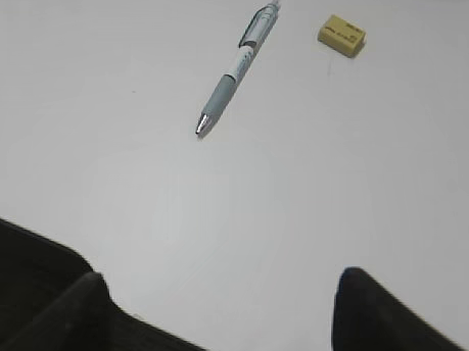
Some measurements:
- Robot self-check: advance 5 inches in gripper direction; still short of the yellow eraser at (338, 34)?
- yes
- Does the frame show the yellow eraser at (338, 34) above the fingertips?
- yes
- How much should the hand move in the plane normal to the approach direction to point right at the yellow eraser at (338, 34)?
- 95 millimeters right, 32 millimeters up
